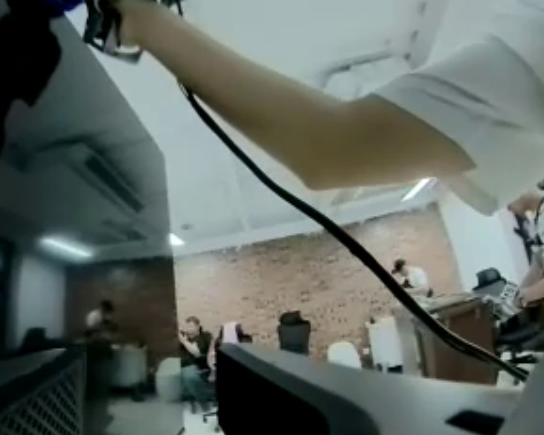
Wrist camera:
Prompt: i need the depth for point (160, 228)
In centimetres, please. A rough figure will do.
Response: Roughly 64 cm.

Prompt: i need the depth for point (326, 2)
In centimetres, please. A rough figure will do.
Response: Roughly 168 cm.

Prompt: i need the depth for point (149, 34)
In centimetres, please. A rough figure will do.
Response: Roughly 26 cm.

Prompt: i need the depth for point (262, 236)
In centimetres, please. A rough figure will do.
Response: Roughly 507 cm.

Prompt: i need the depth for point (317, 23)
In centimetres, please. A rough figure will do.
Response: Roughly 182 cm.

Prompt: i need the depth for point (315, 80)
In centimetres, please. A rough figure will do.
Response: Roughly 234 cm.

